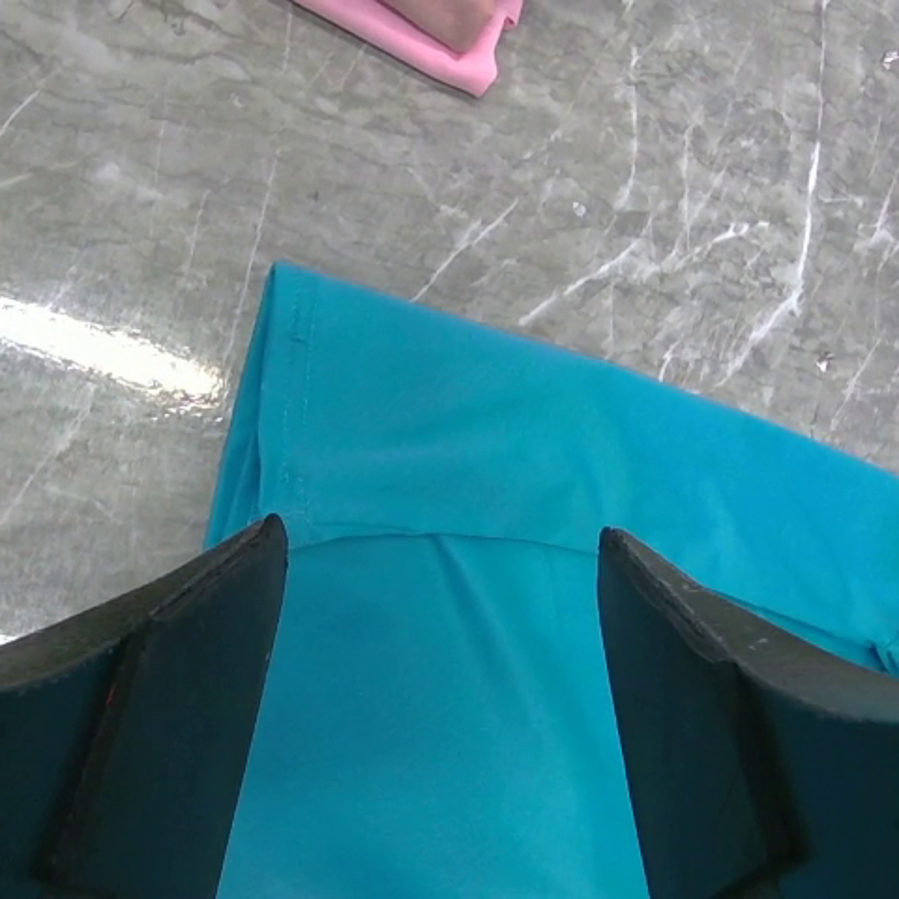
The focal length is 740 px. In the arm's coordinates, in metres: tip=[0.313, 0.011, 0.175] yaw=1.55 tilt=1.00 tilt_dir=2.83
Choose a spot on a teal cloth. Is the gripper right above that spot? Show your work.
Teal cloth: at (444, 459)
Spot straight below the gripper: (304, 518)
Gap right in the picture ≈ 0.061 m
Gap up in the picture ≈ 0.024 m
Picture right, in the arm's axes = (cos(yaw), sin(yaw)) = (cos(1.55), sin(1.55)) = (0.021, 1.000)
Picture up, in the arm's axes = (-sin(yaw), cos(yaw)) = (-1.000, 0.021)
Move = gap right * picture right + gap up * picture up = 0.061 * (0.021, 1.000) + 0.024 * (-1.000, 0.021) = (-0.023, 0.062) m
Target = tip + move = (0.313, 0.011) + (-0.023, 0.062) = (0.290, 0.073) m
Distance to move = sqrt((-0.023)^2 + 0.062^2) = 0.066 m
Lined up (within 0.02 m)? 0.066 >= 0.02, so no
